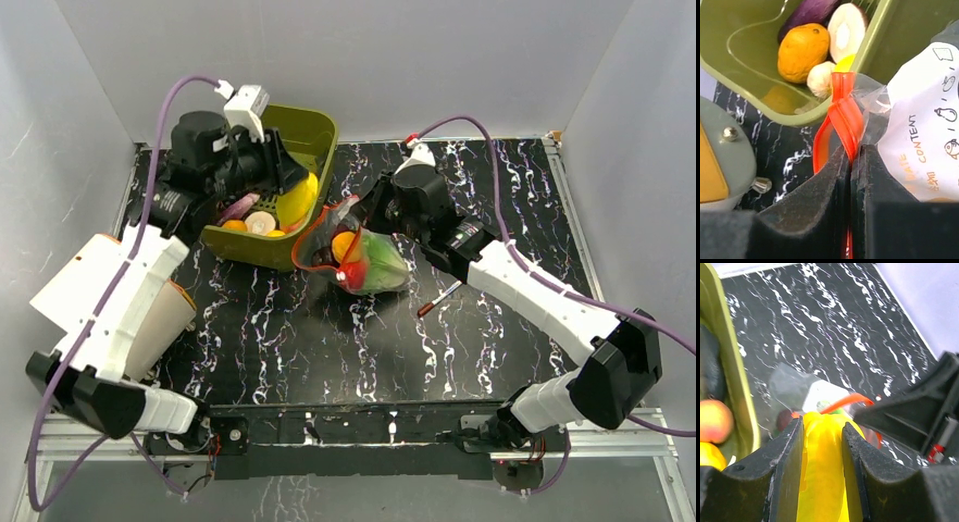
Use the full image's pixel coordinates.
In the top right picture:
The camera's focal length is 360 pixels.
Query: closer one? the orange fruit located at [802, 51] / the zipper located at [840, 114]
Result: The zipper
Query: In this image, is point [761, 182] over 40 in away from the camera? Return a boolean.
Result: False
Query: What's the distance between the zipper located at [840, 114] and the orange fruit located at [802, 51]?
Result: ~12.9 in
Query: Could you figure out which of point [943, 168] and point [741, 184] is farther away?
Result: Point [741, 184]
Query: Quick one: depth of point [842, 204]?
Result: ~4.4 in
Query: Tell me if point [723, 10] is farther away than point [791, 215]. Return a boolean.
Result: True
